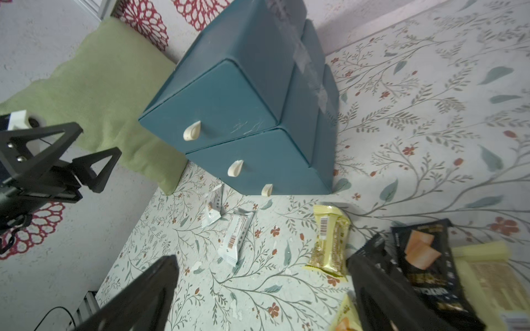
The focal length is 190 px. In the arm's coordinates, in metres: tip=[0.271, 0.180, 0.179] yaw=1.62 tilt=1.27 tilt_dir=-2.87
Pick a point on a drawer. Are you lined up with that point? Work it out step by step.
Drawer: at (275, 163)
Going straight down, the gripper lands at: (354, 305)
Gap right in the picture ≈ -0.032 m
Gap up in the picture ≈ 0.134 m
Picture right, in the arm's axes = (cos(yaw), sin(yaw)) = (cos(1.62), sin(1.62)) = (-0.049, 0.999)
Picture up, in the arm's axes = (-sin(yaw), cos(yaw)) = (-0.999, -0.049)
Move = gap right × picture right + gap up × picture up = -0.032 × (-0.049, 0.999) + 0.134 × (-0.999, -0.049) = (-0.132, -0.039) m
Target = tip + move = (0.271, 0.180) + (-0.132, -0.039) = (0.139, 0.141) m
Length of the move = √((-0.132)² + (-0.039)²) = 0.138 m
Lined up (within 0.02 m)? 0.138 ≥ 0.02, so no
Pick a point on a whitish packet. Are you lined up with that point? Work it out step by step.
Whitish packet: at (214, 197)
Going straight down, the gripper lands at: (354, 305)
Gap right in the picture ≈ -0.243 m
Gap up in the picture ≈ 0.200 m
Picture right, in the arm's axes = (cos(yaw), sin(yaw)) = (cos(1.62), sin(1.62)) = (-0.049, 0.999)
Picture up, in the arm's axes = (-sin(yaw), cos(yaw)) = (-0.999, -0.049)
Move = gap right × picture right + gap up × picture up = -0.243 × (-0.049, 0.999) + 0.200 × (-0.999, -0.049) = (-0.188, -0.253) m
Target = tip + move = (0.271, 0.180) + (-0.188, -0.253) = (0.083, -0.073) m
Length of the move = √((-0.188)² + (-0.253)²) = 0.315 m
Lined up (within 0.02 m)? 0.315 ≥ 0.02, so no
